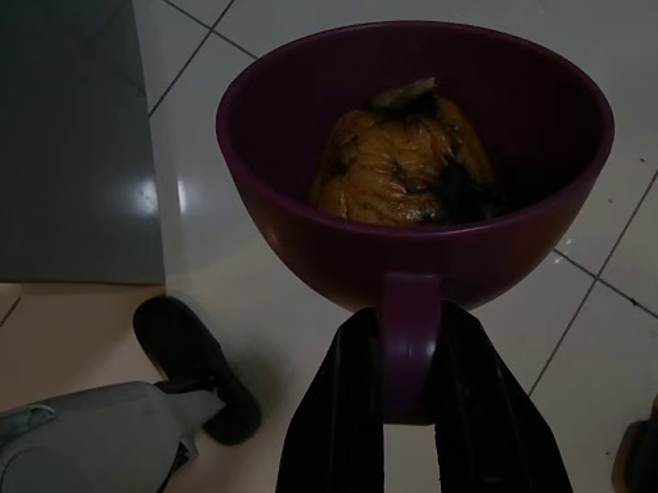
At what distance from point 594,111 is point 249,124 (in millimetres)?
84

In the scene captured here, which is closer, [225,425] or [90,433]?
[90,433]

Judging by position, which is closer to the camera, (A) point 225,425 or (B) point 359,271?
(B) point 359,271

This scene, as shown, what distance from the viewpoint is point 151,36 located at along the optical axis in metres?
0.628

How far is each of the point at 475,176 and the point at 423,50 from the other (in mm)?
45

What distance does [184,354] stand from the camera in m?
0.607

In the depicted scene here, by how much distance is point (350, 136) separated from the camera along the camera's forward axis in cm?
15.0

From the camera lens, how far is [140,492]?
36.1 cm

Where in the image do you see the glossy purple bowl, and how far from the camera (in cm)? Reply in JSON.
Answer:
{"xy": [413, 250], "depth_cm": 9.2}

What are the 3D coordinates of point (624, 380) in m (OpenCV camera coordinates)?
(0.367, 0.167, 0.637)

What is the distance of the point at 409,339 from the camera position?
91 millimetres

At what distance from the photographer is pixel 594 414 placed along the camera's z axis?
0.635 metres

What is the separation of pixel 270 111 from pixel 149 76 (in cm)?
54.4

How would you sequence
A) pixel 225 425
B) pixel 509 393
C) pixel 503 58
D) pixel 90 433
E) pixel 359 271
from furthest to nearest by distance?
pixel 225 425, pixel 90 433, pixel 503 58, pixel 359 271, pixel 509 393

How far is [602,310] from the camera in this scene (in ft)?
2.111

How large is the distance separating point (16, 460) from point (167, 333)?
0.334 meters

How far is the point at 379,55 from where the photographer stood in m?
0.159

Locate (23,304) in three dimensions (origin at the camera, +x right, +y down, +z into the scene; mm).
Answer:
(-352, 66, 620)
